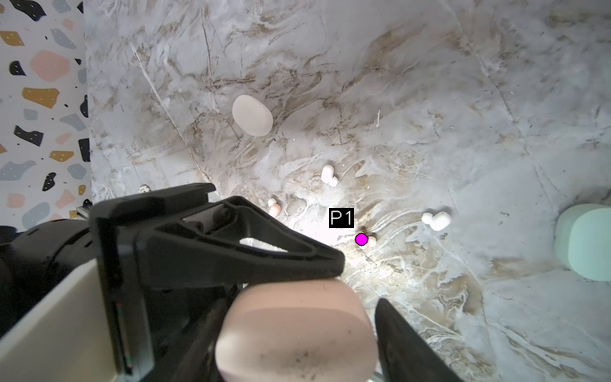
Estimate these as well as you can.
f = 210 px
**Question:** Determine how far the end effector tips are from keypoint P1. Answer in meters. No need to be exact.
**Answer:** 0.19

